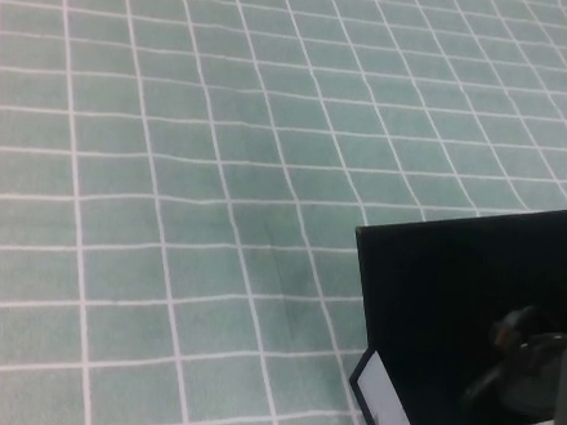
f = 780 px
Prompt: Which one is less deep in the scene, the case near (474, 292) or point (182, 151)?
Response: The case near (474, 292)

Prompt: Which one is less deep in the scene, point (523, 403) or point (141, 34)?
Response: Point (523, 403)

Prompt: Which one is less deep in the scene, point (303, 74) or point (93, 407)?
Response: Point (93, 407)

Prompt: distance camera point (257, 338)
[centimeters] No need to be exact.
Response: Approximately 46 cm

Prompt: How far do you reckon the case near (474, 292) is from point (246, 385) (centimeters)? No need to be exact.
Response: Approximately 14 cm

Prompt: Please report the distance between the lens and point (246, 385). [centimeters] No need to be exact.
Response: Approximately 43 cm

